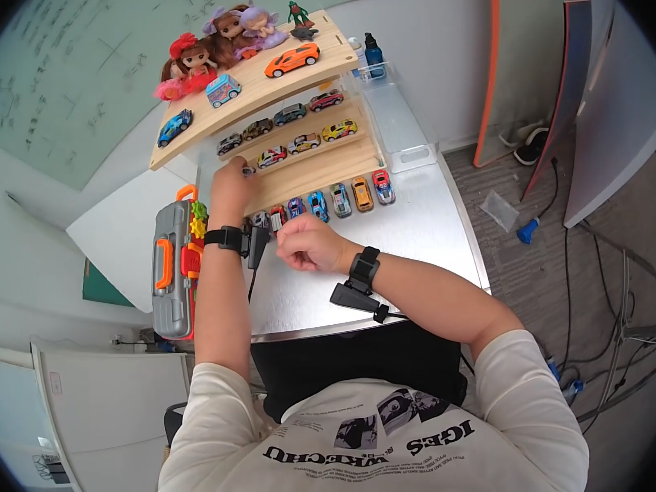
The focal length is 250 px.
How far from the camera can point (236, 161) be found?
16.39 inches

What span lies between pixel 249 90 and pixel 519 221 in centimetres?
122.8

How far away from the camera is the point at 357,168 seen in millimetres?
468

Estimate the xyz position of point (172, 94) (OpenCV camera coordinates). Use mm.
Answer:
(-257, -253, 304)

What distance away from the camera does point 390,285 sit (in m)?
0.338

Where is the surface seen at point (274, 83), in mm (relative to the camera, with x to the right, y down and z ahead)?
(-61, -191, 247)

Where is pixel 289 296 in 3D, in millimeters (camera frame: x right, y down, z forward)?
(-70, 92, 444)

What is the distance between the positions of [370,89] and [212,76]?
0.391 m

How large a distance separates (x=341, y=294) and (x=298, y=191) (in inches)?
9.27

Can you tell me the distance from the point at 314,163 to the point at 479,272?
0.364m

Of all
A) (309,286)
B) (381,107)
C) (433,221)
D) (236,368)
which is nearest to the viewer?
(236,368)

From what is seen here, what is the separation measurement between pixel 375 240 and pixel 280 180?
0.758 feet

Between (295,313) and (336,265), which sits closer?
(336,265)

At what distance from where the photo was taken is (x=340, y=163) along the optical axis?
0.474 m

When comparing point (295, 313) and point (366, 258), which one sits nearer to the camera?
point (366, 258)

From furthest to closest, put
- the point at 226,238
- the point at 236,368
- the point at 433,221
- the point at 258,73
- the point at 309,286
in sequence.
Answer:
the point at 309,286
the point at 433,221
the point at 226,238
the point at 236,368
the point at 258,73

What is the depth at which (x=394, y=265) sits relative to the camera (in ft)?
1.113

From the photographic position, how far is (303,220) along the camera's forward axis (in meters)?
0.361

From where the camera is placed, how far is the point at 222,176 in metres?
0.387

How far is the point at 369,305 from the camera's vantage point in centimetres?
35.1

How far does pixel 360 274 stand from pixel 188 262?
302 mm

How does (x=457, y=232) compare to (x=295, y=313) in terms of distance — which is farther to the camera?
(x=295, y=313)

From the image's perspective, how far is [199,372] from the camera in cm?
28.5
